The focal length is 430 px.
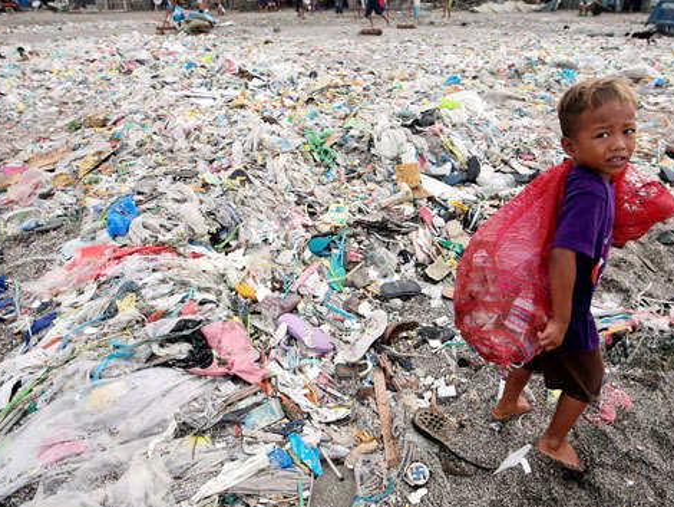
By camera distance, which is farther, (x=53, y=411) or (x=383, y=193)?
(x=383, y=193)

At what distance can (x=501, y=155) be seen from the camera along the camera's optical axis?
16.8 ft

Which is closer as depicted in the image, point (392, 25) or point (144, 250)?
point (144, 250)

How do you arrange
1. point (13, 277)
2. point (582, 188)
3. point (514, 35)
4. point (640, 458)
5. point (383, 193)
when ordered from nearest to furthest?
point (582, 188), point (640, 458), point (13, 277), point (383, 193), point (514, 35)

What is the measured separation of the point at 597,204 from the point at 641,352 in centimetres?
167

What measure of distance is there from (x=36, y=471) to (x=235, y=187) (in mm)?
2756

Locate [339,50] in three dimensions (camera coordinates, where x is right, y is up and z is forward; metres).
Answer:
(0.09, 5.09, 10.92)

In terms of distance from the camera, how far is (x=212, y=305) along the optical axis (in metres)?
2.73

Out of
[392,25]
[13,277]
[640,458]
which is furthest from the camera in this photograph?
[392,25]

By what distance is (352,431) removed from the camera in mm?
2166

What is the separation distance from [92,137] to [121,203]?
8.50ft

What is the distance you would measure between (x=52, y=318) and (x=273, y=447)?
176 centimetres

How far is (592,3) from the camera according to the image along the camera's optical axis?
2002 cm

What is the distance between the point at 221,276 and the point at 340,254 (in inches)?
36.9

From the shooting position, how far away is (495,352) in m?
1.51

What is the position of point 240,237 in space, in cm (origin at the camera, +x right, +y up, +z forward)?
(-78, 13, 362)

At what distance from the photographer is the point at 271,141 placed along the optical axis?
498 centimetres

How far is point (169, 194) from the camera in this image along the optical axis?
3973 millimetres

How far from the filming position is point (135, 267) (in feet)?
9.92

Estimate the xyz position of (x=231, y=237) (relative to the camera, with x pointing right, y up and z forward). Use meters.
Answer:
(-0.85, 0.13, 3.62)

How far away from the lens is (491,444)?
6.69 feet

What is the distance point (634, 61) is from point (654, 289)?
8.44 metres

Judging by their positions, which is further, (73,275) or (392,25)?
(392,25)
